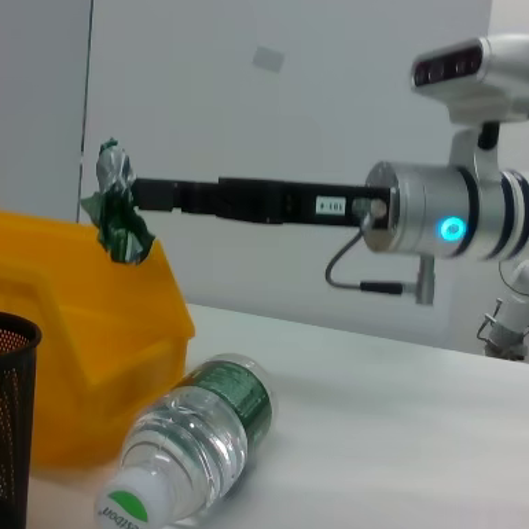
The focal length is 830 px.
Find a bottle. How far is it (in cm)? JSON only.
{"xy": [191, 449], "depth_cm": 41.6}
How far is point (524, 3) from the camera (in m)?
2.366
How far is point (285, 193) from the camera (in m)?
0.494
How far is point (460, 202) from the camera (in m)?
0.486
